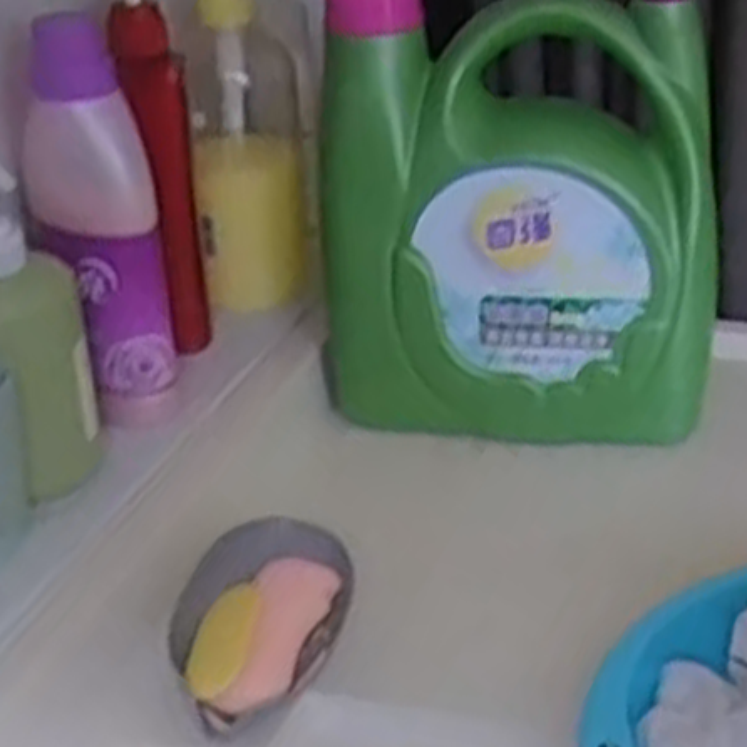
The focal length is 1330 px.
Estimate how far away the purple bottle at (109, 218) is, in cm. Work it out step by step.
Edge pixels: (53, 13), (136, 427)
Physical size ≈ 24.0 cm
Apparent size = √((136 − 53)² + (427 − 13)²) = 422 px
Depth = focal length × physical size / apparent size = 1330 × 24.0 / 422 = 75.6 cm
